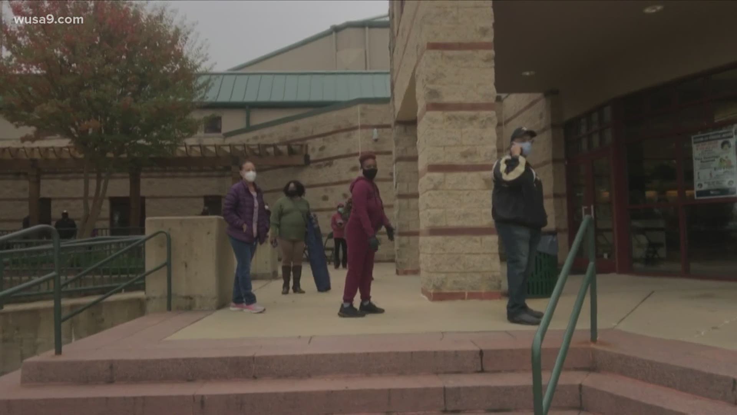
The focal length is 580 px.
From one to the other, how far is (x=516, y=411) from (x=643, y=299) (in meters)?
3.50

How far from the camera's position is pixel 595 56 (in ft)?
34.1

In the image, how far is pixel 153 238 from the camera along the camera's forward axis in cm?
711

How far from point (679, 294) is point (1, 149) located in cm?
1931

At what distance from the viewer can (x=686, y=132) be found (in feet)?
28.9

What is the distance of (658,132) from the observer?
930 centimetres

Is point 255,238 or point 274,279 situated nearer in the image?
point 255,238

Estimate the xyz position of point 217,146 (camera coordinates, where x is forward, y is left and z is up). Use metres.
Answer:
(18.56, 4.80, 1.94)

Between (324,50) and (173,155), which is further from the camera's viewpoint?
(324,50)

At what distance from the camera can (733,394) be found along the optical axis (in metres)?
3.71

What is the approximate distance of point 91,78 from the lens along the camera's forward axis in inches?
594

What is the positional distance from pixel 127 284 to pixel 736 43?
28.0 feet

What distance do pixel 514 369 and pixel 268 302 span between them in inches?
173

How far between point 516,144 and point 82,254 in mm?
8391

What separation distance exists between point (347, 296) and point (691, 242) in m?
5.69

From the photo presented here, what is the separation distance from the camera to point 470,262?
7516 mm

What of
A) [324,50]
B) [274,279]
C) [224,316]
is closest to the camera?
[224,316]

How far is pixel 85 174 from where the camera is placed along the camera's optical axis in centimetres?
1661

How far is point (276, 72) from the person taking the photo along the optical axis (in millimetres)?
25062

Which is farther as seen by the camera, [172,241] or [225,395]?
[172,241]

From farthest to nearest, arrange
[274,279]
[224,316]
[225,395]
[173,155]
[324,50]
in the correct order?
[324,50] → [173,155] → [274,279] → [224,316] → [225,395]

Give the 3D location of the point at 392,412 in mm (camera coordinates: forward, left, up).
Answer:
(4309, -174, -1516)

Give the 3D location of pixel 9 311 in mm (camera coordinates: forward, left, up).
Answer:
(9867, 6076, -1763)
